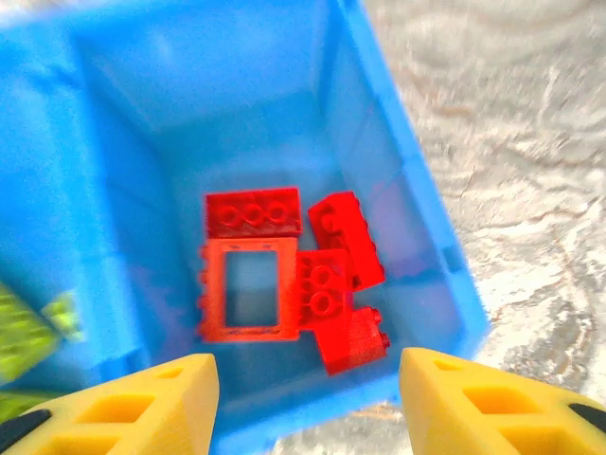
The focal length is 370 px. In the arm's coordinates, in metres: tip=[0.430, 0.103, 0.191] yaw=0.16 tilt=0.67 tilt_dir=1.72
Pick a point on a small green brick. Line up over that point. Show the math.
Small green brick: pixel (28, 340)
Where the gripper would land: (305, 334)
Offset right in the picture ≈ -0.174 m
Offset up in the picture ≈ -0.001 m
Picture right, in the arm's axes = (cos(yaw), sin(yaw)) = (cos(0.16), sin(0.16)) = (0.987, 0.159)
Picture up, in the arm's axes = (-sin(yaw), cos(yaw)) = (-0.159, 0.987)
Move = offset right · picture right + offset up · picture up = -0.174 · (0.987, 0.159) + (-0.001) · (-0.159, 0.987) = (-0.172, -0.029) m
New position = tip + move = (0.430, 0.103) + (-0.172, -0.029) = (0.258, 0.074) m
Distance to move = √((-0.172)² + (-0.029)²) = 0.174 m
Lined up before moving (within 0.02 m)? 0.174 ≥ 0.02, so no
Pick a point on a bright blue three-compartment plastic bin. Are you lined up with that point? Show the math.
Bright blue three-compartment plastic bin: pixel (142, 106)
Where the gripper would land: (305, 334)
Offset right in the picture ≈ -0.106 m
Offset up in the picture ≈ 0.148 m
Picture right, in the arm's axes = (cos(yaw), sin(yaw)) = (cos(0.16), sin(0.16)) = (0.987, 0.159)
Picture up, in the arm's axes = (-sin(yaw), cos(yaw)) = (-0.159, 0.987)
Move = offset right · picture right + offset up · picture up = -0.106 · (0.987, 0.159) + 0.148 · (-0.159, 0.987) = (-0.128, 0.129) m
New position = tip + move = (0.430, 0.103) + (-0.128, 0.129) = (0.302, 0.232) m
Distance to move = √((-0.128)² + 0.129²) = 0.182 m
Lined up (within 0.02 m)? 0.182 ≥ 0.02, so no
